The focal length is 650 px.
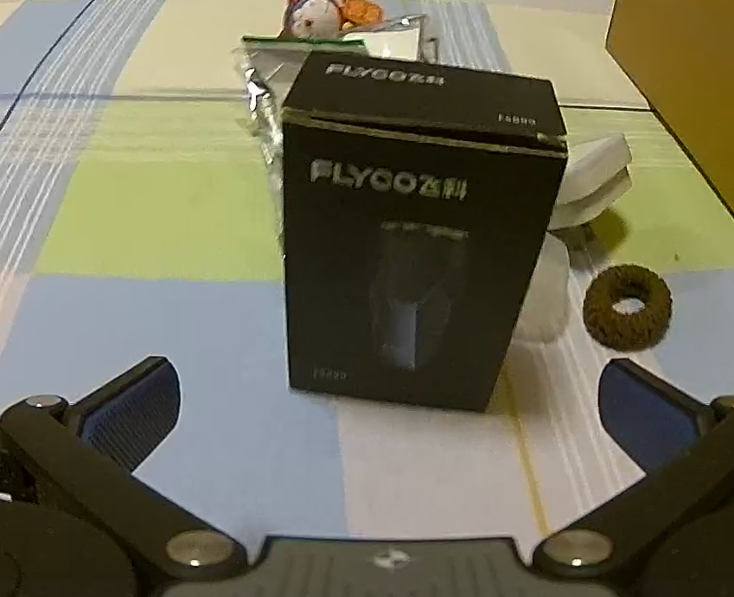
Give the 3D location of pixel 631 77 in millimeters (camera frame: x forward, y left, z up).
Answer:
(470, -215, 175)

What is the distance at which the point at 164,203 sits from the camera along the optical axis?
335 millimetres

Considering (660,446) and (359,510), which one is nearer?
(660,446)

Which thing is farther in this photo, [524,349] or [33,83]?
[33,83]

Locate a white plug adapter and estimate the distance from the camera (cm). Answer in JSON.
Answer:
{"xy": [595, 178], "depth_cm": 29.2}

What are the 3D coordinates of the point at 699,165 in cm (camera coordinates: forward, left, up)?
(39.1, -22.7, 8.5)

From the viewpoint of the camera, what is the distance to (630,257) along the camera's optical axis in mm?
329

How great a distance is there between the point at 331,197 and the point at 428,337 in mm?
67

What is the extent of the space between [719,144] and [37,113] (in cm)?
45.5

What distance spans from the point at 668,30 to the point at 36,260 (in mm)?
437

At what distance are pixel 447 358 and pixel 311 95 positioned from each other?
10.7 centimetres

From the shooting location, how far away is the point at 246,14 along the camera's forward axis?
49.9cm

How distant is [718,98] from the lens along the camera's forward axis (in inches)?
14.01

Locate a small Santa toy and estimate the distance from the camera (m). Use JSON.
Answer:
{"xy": [314, 11], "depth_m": 0.423}

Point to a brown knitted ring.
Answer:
(627, 305)

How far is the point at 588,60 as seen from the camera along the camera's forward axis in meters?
0.491

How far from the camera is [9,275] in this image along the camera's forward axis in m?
0.287

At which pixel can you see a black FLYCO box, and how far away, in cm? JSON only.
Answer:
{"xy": [419, 230], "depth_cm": 18.9}

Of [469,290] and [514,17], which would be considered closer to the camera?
[469,290]

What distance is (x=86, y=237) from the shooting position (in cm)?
31.2

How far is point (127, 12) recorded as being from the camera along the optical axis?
1.610 ft
